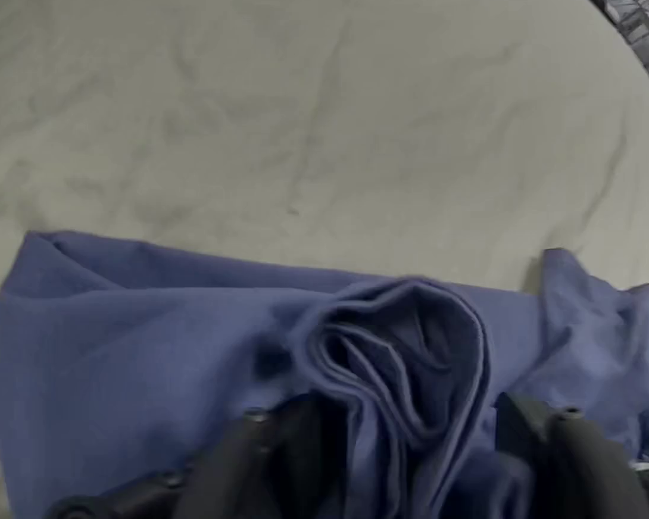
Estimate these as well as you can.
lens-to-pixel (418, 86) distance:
18 centimeters.
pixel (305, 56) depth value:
16 centimeters.
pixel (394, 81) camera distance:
17 centimeters.
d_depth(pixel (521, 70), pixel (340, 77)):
7 centimeters.
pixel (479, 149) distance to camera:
18 centimeters.
